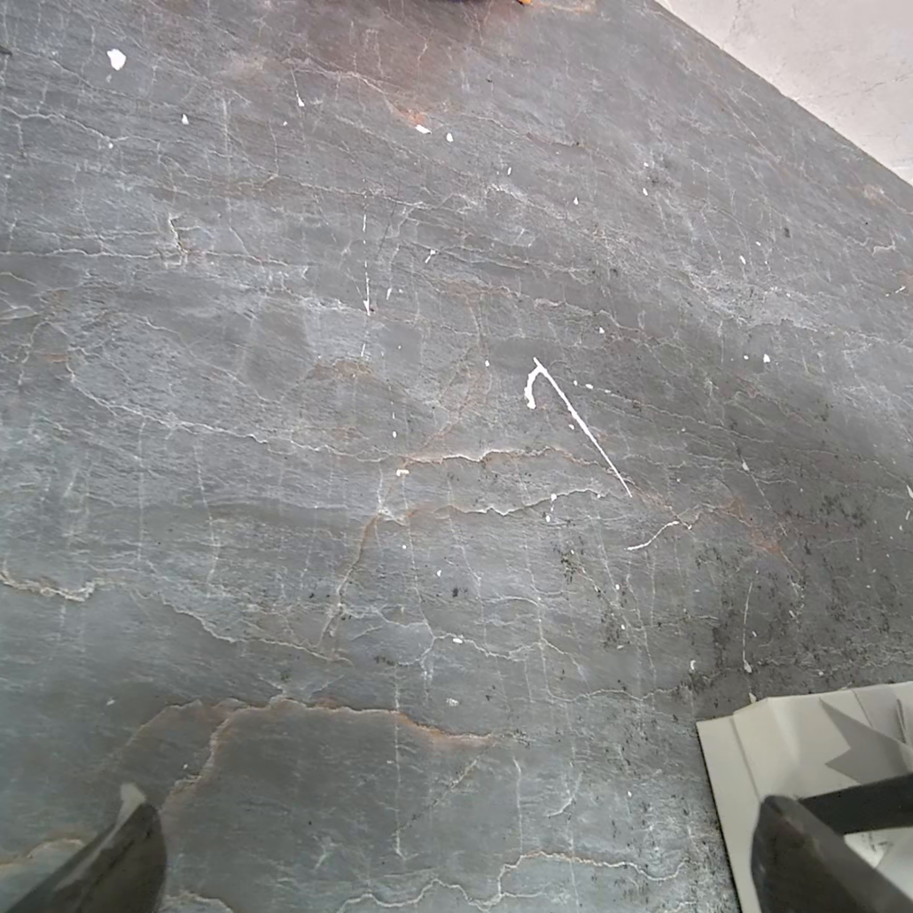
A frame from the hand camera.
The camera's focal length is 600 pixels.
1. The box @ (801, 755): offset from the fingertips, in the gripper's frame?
right by 10.9 cm; down by 6.4 cm; forward by 7.5 cm
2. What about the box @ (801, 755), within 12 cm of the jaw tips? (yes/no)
no
